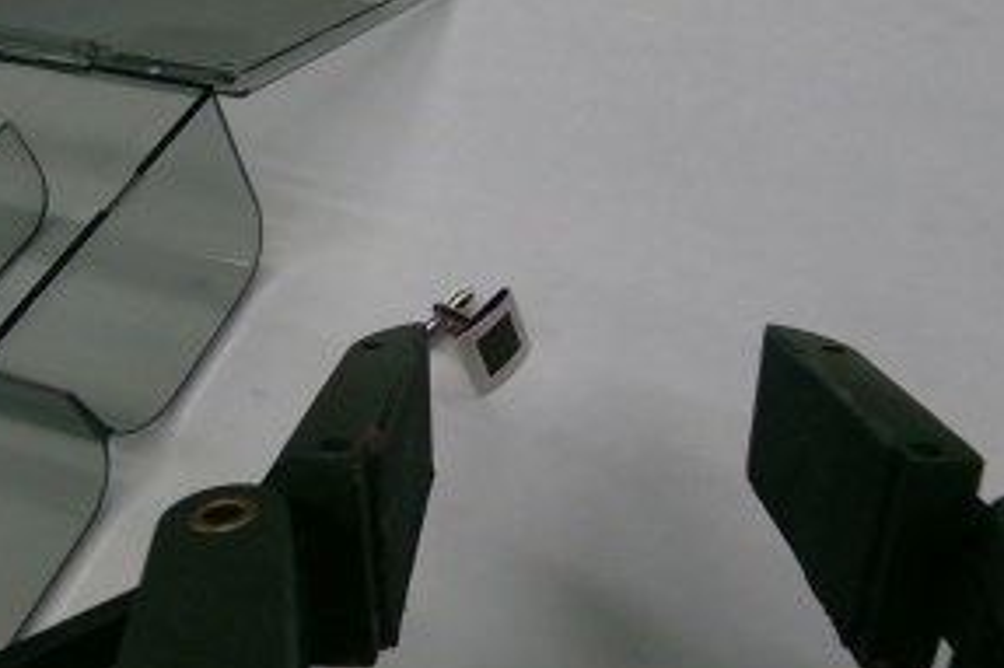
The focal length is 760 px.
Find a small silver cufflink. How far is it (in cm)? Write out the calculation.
Position in the image: (488, 330)
Opposite edges: (461, 351), (512, 304)
Apparent size = sqrt((512 - 461)^2 + (351 - 304)^2) = 69 px
True size: about 1.4 cm
Depth = focal length * true size / apparent size = 760 * 1.4 / 69 = 15.4 cm
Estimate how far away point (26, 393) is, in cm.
12.0
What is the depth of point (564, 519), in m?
0.14
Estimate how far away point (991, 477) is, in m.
0.14
